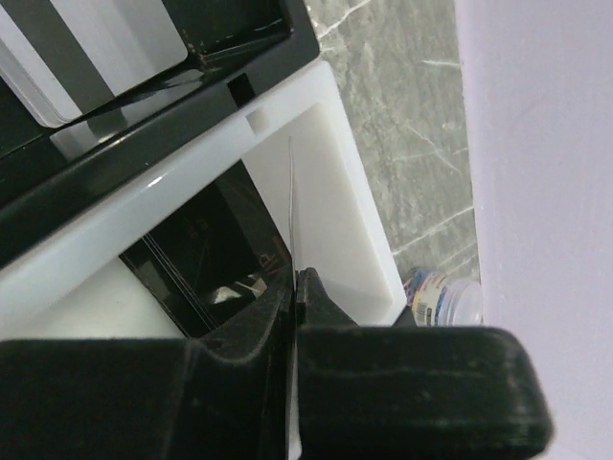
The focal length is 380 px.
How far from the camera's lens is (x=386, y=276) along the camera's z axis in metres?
0.169

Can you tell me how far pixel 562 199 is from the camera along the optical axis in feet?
1.209

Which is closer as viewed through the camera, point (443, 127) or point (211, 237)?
point (211, 237)

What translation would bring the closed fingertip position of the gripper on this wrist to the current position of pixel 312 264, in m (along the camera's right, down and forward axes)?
(0.003, 0.003, 0.047)

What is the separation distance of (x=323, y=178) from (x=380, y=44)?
0.534ft

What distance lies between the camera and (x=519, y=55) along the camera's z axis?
0.328 m

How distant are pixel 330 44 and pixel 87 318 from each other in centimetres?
19.5

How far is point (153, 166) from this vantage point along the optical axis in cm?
9.1

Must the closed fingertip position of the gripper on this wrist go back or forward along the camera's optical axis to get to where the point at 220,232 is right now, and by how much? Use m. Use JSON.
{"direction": "forward", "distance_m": 0.026}

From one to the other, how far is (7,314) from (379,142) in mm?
245

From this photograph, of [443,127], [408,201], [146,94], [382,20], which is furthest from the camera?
[443,127]

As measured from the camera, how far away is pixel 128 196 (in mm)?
86

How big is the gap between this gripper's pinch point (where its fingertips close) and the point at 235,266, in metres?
0.050

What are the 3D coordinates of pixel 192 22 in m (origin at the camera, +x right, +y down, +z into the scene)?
(-0.044, -0.075, 0.137)

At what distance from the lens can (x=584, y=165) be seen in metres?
0.339

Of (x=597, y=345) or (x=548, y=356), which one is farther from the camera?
(x=548, y=356)

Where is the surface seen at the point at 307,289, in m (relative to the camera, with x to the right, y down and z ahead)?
(-0.002, 0.018, 0.111)

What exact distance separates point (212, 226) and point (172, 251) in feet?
0.067

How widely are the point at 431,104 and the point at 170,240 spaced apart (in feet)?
0.825

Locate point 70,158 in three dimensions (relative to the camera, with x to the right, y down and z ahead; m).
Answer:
(-0.054, -0.015, 0.083)

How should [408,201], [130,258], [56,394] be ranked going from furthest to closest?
[408,201], [130,258], [56,394]

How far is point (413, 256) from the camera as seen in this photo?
1.112 feet

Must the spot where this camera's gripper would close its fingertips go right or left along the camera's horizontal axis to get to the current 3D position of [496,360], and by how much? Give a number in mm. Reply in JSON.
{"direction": "right", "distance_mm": 19}

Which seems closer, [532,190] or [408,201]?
[408,201]

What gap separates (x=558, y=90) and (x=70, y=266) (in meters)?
0.380

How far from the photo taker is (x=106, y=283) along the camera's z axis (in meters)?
0.157

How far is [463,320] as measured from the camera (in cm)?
30.1
